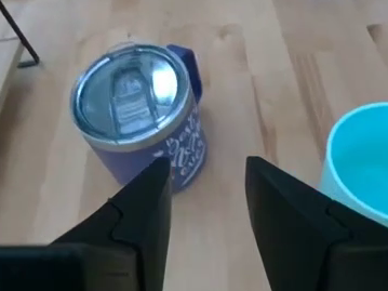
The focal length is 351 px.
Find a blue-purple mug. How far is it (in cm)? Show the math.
Pixel: (143, 116)
Edge pixels: (75, 124), (199, 114)
Span in pixels = √((199 - 75)² + (124 - 114)²) = 124 px
Actual span ≈ 10.0 cm
Depth = focal length · actual span / span in pixels = 351 · 10.0 / 124 = 28.3 cm
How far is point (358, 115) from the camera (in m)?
0.24
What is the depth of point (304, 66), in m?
0.39
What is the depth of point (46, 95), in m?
0.45
